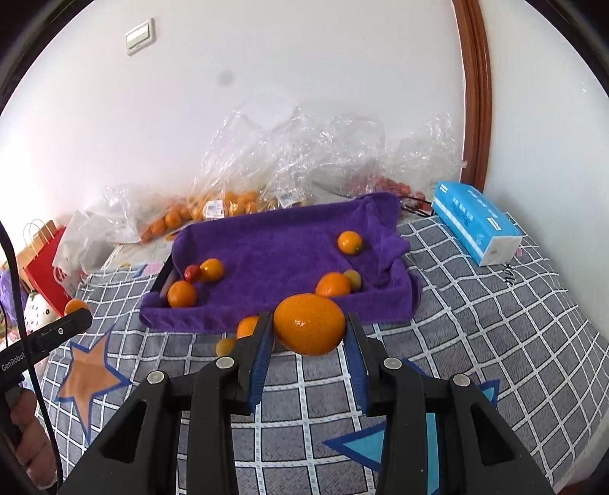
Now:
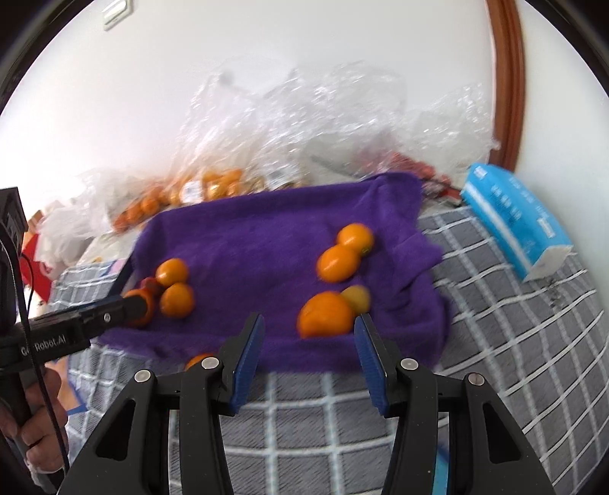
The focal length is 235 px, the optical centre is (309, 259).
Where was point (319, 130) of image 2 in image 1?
[320, 162]
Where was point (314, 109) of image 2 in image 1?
[315, 145]
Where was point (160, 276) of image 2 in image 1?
[202, 271]
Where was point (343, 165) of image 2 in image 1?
[339, 188]
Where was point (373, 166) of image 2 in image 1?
[361, 188]
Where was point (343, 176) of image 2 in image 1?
[339, 197]
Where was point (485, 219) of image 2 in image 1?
[449, 223]
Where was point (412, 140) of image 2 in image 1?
[393, 165]
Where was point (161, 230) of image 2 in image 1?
[192, 239]
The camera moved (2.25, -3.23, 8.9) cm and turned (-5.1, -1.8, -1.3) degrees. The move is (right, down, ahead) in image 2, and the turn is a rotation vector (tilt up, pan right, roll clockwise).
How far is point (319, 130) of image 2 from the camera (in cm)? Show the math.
Same point in image 1: (320, 162)
Lens distortion: too large to triangulate
Depth: about 27.3 cm
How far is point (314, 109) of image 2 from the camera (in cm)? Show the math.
Same point in image 1: (315, 145)
Lens distortion: too large to triangulate
Depth: about 25.4 cm
